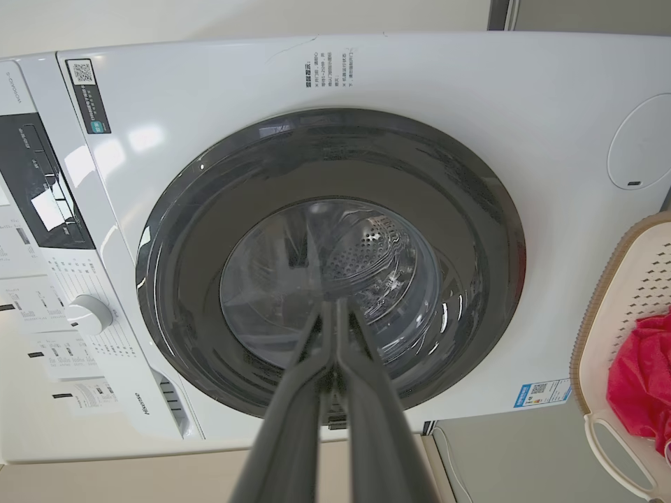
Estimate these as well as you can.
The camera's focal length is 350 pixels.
quick q: point (77,59) under 20 centimeters from the cam? Answer yes or no.
No
quick q: point (366,48) under 20 centimeters from the cam? Answer yes or no.
No
quick q: point (226,297) under 69 centimeters from the cam? Answer yes or no.
Yes
quick q: point (298,276) under 30 centimeters from the cam? Answer yes or no.
No
